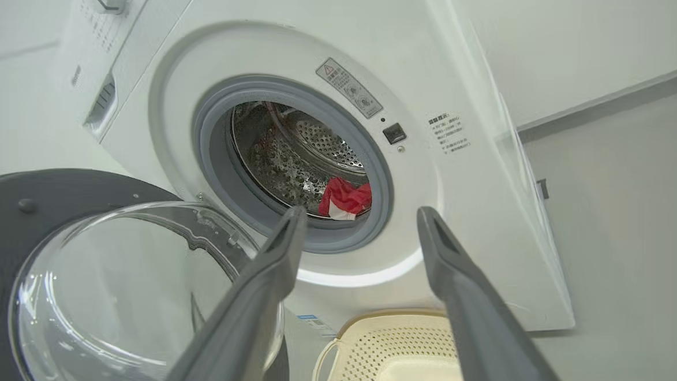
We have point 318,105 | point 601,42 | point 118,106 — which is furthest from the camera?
point 601,42

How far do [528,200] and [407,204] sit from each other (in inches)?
5.83

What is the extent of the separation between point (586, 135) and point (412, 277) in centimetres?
67.0

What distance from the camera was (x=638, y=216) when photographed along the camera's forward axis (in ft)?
1.613

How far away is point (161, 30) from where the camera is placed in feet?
0.983

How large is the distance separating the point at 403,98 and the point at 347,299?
41.4 centimetres

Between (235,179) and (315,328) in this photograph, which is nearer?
(235,179)

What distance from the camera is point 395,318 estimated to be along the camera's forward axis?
0.514 m

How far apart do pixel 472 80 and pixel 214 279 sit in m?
0.467

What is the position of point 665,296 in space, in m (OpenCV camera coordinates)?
(0.491, 0.161, 0.386)

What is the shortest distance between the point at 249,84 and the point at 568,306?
1.701 ft

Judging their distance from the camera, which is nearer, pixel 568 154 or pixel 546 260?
pixel 546 260

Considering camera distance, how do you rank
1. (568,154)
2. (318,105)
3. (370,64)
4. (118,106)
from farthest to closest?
1. (568,154)
2. (118,106)
3. (318,105)
4. (370,64)

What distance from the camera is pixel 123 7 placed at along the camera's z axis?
11.52 inches

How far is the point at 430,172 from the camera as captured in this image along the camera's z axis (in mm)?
326

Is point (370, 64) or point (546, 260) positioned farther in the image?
point (546, 260)

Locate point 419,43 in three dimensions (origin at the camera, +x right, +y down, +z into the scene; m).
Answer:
(0.068, -0.123, 0.232)

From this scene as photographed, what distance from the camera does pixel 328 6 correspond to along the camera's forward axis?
0.236 meters

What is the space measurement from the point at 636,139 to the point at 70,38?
3.484ft

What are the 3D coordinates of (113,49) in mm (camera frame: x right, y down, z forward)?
(-268, -167, 335)

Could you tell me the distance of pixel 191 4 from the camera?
0.271m

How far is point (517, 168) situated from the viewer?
0.333 metres

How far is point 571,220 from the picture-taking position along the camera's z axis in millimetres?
572
